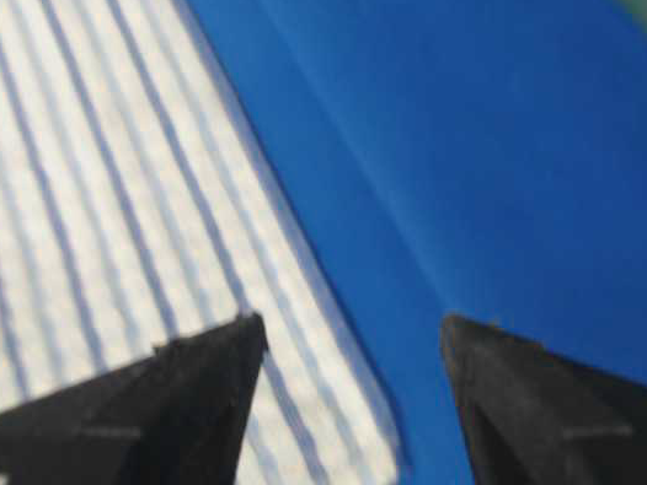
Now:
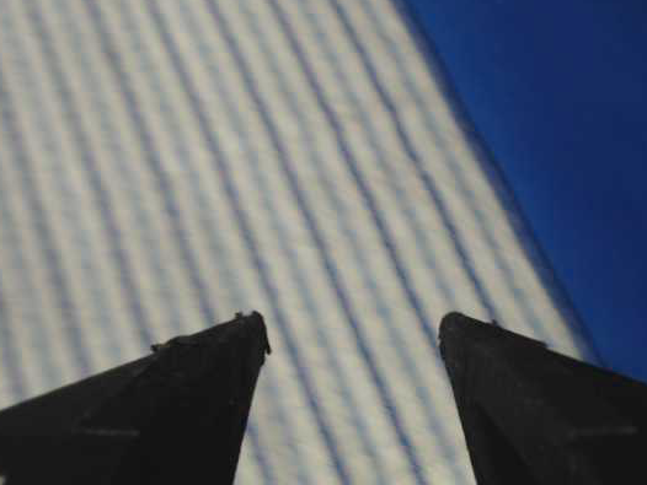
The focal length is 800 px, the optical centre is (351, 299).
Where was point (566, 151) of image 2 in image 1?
[452, 157]
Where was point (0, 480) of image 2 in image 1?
on the gripper
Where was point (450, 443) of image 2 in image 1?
out of view
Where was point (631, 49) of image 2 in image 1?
[519, 47]
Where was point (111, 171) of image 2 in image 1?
out of view
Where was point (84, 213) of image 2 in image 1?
out of view
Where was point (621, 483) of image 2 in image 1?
on the gripper
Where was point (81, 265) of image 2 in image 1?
out of view
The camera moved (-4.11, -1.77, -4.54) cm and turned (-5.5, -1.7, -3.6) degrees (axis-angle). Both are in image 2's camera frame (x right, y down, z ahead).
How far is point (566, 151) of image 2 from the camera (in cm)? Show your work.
Same point in image 1: (452, 157)
Lens distortion: small
Corrected for the turn = (452, 157) rotated by (5.5, 1.7, 3.6) degrees = (490, 83)
Disparity in x = 490 − 566 = -76 px
Pixels from centre = 490 − 351 = 139 px
Depth = (focal length × move right − pixels from centre × move ahead) / disparity = (800 × (-4.11) − 139 × (-4.54)) / (-76) = (-3288 − (-631.06)) / (-76) = -2656.94 / (-76) = 35.0 cm
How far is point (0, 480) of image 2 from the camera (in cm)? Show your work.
Same point in image 1: it moves with the camera, so can't triangulate
Estimated depth ≈ 8.0 cm
